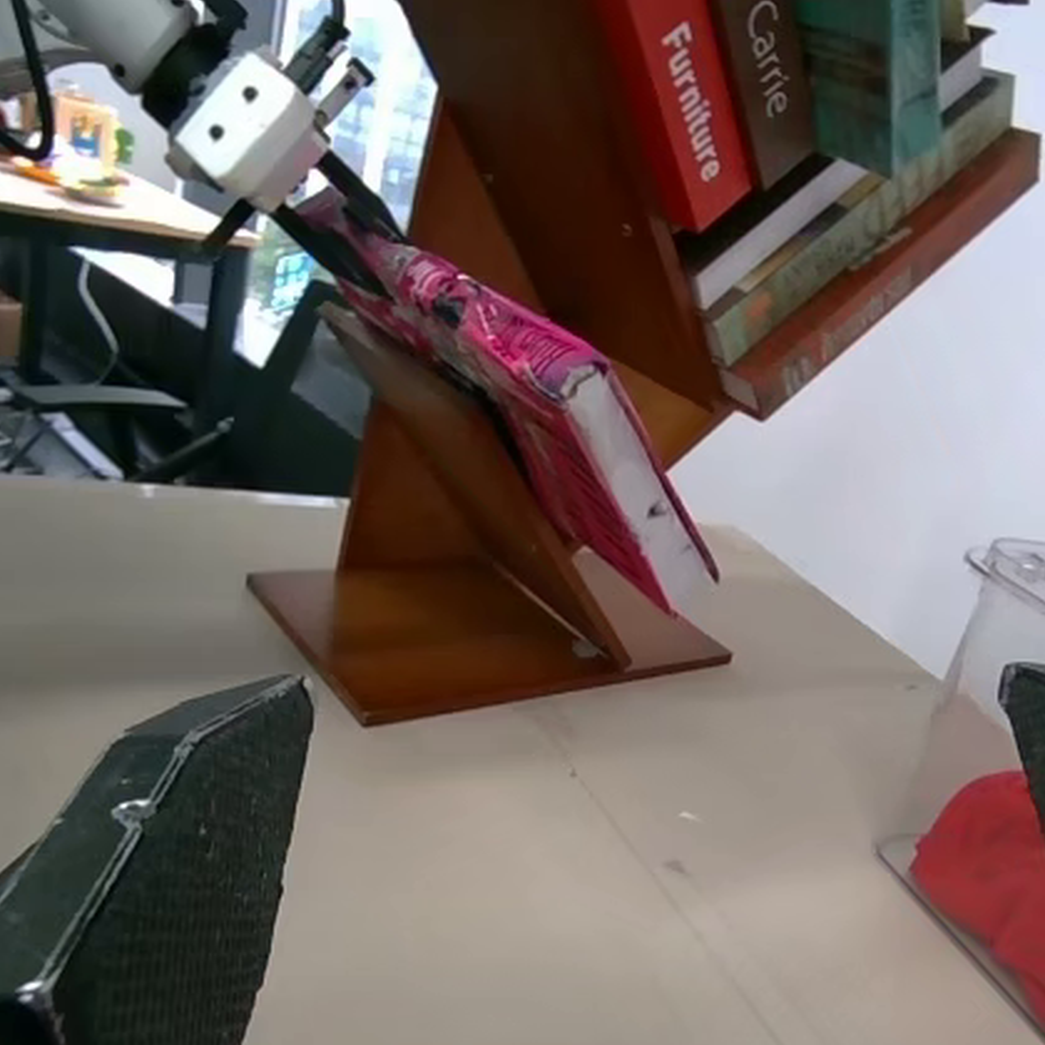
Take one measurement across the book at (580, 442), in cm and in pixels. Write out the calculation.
Actual size ≈ 20.8 cm
Endpoints: (392, 239), (710, 582)
Size in the image = √((710 - 392)² + (582 - 239)²) = 468 px
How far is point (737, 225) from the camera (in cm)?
48.5
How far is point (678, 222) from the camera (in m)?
0.453
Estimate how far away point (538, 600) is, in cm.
65.5
